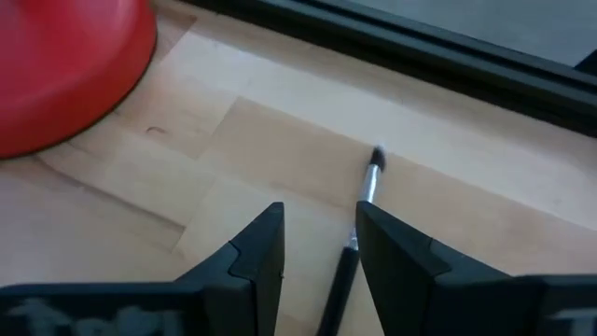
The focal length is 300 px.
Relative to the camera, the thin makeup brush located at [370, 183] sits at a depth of 5.7 inches.
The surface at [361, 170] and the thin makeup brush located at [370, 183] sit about 0.3 inches from each other.
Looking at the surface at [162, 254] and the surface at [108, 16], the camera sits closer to the surface at [162, 254].
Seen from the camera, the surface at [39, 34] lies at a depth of 6.0 inches.
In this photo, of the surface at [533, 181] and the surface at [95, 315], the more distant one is the surface at [533, 181].
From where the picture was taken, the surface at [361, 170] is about 5.9 inches away.
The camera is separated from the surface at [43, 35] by 6.0 inches.
